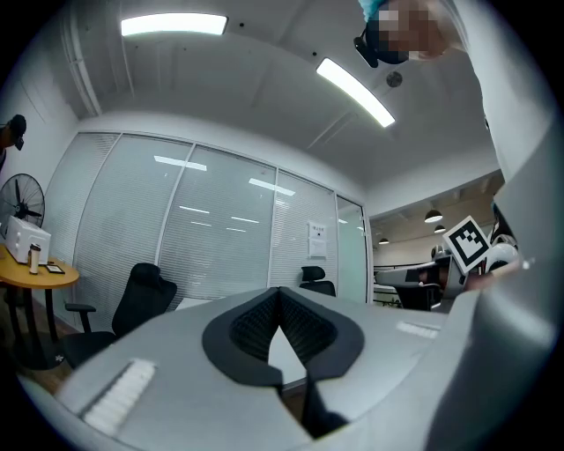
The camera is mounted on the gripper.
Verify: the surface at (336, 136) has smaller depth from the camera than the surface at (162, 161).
no

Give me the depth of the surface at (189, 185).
1.20 meters

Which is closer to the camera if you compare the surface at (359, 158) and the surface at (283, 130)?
the surface at (283, 130)

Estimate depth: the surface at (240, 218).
1.37 meters

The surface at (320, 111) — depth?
1.87 meters

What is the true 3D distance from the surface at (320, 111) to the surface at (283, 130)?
0.76 meters

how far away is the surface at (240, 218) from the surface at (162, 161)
1.09 meters

